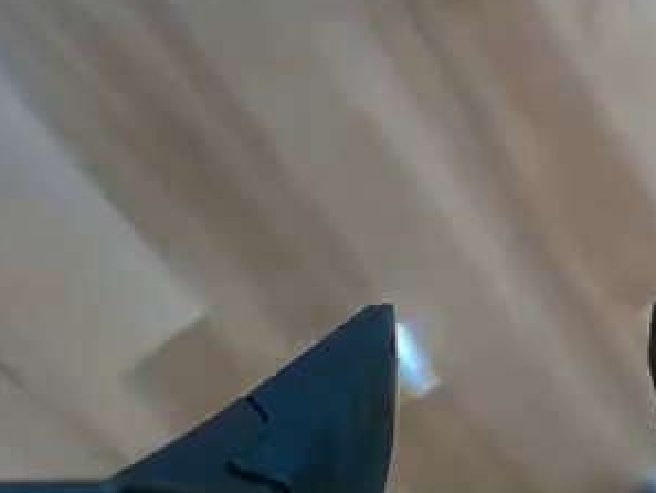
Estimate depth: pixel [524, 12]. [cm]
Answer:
25.8
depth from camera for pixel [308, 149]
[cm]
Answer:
25.4
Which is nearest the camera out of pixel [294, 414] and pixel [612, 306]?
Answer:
pixel [294, 414]
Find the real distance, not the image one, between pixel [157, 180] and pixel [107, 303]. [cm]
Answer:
4.4
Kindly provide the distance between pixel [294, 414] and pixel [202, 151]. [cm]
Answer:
18.7
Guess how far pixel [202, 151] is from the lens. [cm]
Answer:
24.9
